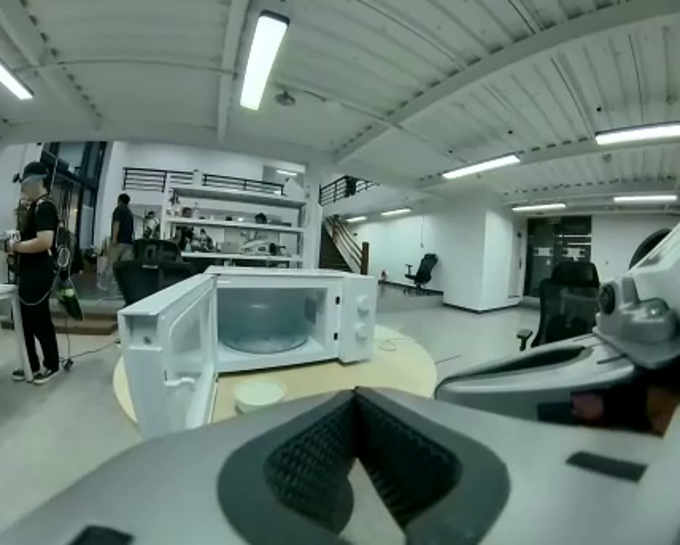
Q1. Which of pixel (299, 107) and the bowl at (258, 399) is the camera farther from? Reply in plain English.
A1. I'd go with pixel (299, 107).

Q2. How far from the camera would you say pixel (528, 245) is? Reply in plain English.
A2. Pixel (528, 245) sits about 4.93 m away.

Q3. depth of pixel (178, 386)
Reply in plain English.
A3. Approximately 0.20 m.

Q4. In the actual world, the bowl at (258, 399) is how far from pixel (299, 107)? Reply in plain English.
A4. About 3.21 m.

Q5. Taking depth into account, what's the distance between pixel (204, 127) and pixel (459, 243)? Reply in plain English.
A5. They're about 5.34 m apart.

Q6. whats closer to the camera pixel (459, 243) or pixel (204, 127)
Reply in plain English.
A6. Closer: pixel (204, 127)

